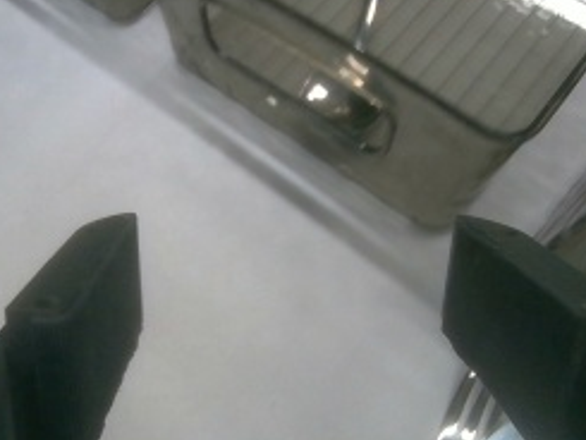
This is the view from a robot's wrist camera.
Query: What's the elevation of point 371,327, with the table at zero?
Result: 0 mm
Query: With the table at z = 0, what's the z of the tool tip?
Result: 94 mm
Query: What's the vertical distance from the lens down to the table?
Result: 200 mm
